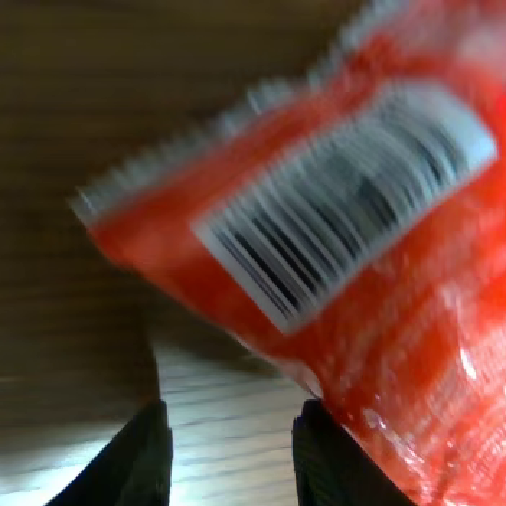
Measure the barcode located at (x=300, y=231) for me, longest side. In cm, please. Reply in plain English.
At its longest, the barcode located at (x=300, y=231) measures roughly 4.5 cm.
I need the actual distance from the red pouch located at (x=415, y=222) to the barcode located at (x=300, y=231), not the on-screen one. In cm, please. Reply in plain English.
The Euclidean distance from the red pouch located at (x=415, y=222) to the barcode located at (x=300, y=231) measures 1.8 cm.
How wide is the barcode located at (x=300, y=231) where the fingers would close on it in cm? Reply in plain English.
The true width of the barcode located at (x=300, y=231) is 1.9 cm.
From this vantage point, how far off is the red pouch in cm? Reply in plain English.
The estimated depth of the red pouch from the camera is 7.1 cm.
